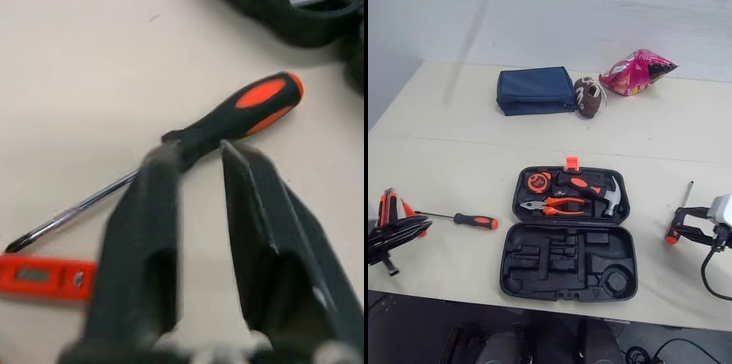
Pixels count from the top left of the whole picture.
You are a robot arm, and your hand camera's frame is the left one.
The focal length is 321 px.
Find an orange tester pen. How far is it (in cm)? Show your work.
Pixel: (13, 274)
Endpoints: (7, 294), (10, 256)
Size in the image = √((10 − 7)² + (294 − 256)²) = 38 px
True size ≈ 1.9 cm
Depth = focal length × true size ÷ size in the image = 321 × 1.9 ÷ 38 = 16.1 cm
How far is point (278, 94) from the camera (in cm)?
18.8
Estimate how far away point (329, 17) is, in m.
0.210
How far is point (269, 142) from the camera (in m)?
0.198
